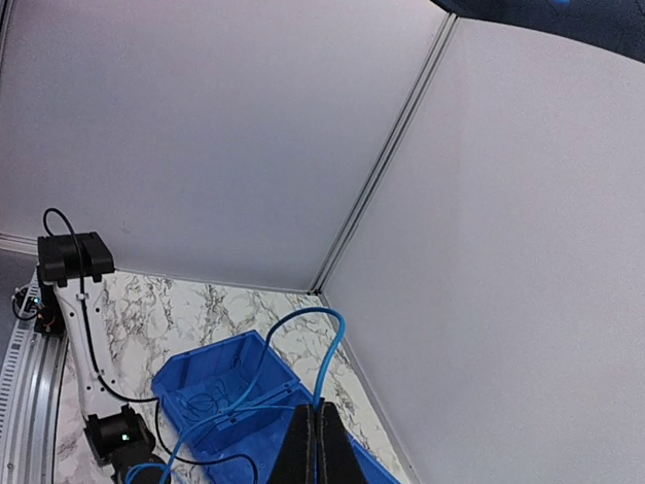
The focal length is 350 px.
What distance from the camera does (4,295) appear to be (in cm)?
57.3

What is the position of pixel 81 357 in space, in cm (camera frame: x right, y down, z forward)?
(-28.5, 13.9, 34.0)

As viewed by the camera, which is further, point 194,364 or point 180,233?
point 180,233

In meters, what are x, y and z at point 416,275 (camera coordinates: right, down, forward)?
(0.225, 0.080, 0.830)

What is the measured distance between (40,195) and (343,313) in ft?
3.006

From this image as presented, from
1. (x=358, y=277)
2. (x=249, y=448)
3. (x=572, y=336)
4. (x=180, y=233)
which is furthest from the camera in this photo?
(x=358, y=277)

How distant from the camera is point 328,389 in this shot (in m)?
0.815

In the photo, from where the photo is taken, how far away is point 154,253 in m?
0.916

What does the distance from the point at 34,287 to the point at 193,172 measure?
49.6 centimetres

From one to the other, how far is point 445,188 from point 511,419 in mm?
520

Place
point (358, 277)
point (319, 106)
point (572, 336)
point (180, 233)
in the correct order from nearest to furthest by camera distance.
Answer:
point (572, 336) → point (319, 106) → point (180, 233) → point (358, 277)

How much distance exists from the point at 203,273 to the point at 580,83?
1061 mm

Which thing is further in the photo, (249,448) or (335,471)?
(249,448)

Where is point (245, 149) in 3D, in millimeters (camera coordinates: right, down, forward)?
(-191, -229, 850)

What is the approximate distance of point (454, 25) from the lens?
0.810 metres

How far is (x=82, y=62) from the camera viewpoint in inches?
22.73

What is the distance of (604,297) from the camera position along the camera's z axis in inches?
17.35

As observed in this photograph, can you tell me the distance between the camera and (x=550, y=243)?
544mm

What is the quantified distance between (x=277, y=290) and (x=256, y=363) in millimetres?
437

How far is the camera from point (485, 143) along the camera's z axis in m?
0.704

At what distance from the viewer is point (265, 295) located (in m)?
1.024

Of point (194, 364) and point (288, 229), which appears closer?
point (194, 364)

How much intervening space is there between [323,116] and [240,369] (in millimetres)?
644
